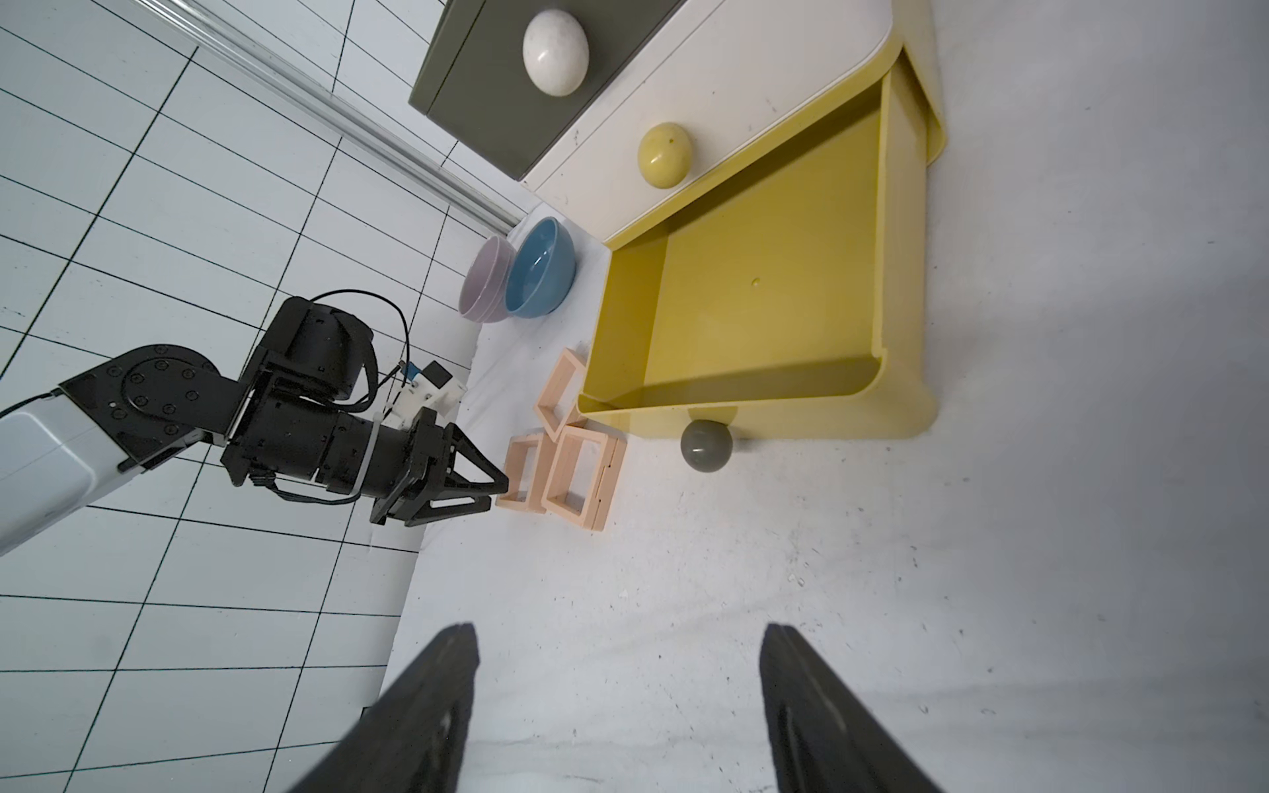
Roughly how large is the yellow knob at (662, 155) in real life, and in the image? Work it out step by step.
Actual size ~ 2.7 cm
Edge pixels: (638, 155), (691, 155)
Size in the image = 691 - 638 = 53 px
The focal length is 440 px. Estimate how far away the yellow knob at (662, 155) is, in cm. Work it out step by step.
Distance from the camera = focal length * actual size / size in the image = 440 * 2.7 / 53 = 22.4 cm
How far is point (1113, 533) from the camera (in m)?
0.15
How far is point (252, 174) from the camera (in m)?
0.57
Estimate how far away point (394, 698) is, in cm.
7.2
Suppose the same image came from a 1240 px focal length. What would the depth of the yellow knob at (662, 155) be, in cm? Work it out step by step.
Distance from the camera = focal length * actual size / size in the image = 1240 * 2.7 / 53 = 63.2 cm
